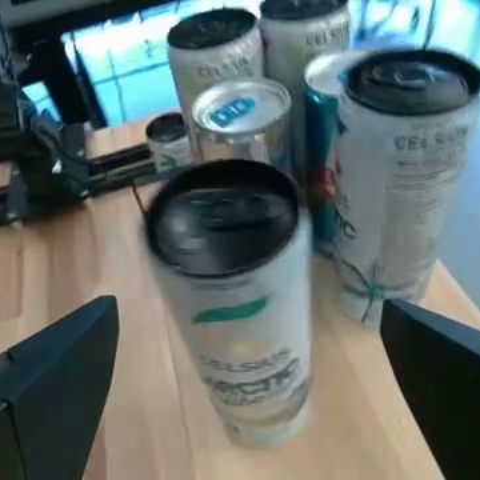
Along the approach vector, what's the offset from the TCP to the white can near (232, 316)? 2.9cm
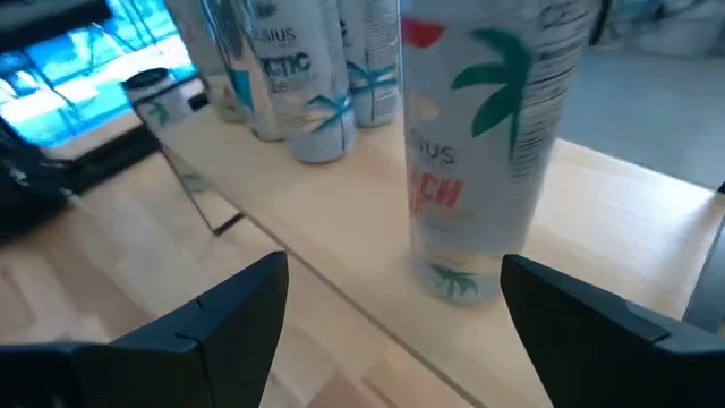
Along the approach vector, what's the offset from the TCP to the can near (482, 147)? 2.3cm
